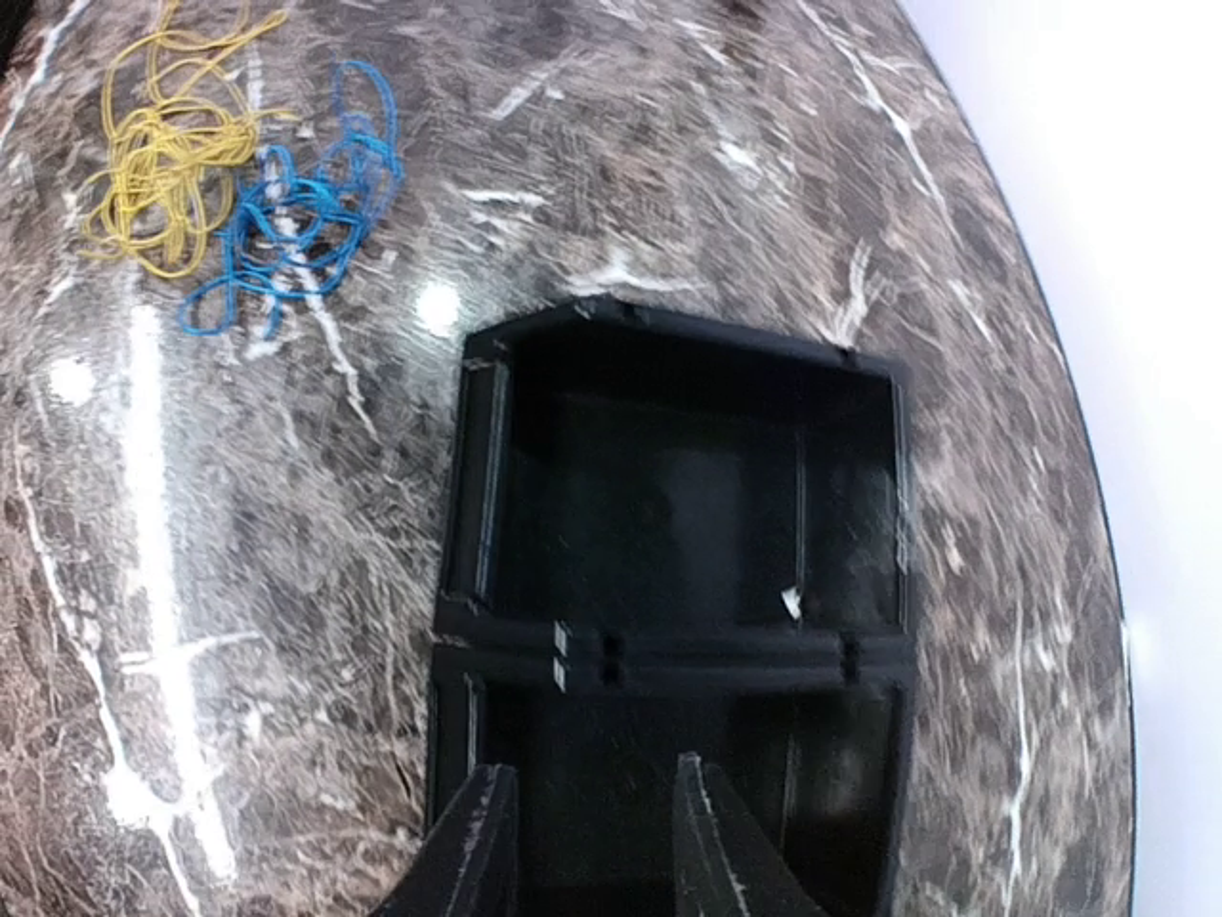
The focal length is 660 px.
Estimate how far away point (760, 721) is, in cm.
28.0
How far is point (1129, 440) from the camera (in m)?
0.37
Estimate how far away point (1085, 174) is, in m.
0.36
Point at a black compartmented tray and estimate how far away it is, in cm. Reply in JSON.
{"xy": [669, 472], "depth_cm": 29.6}
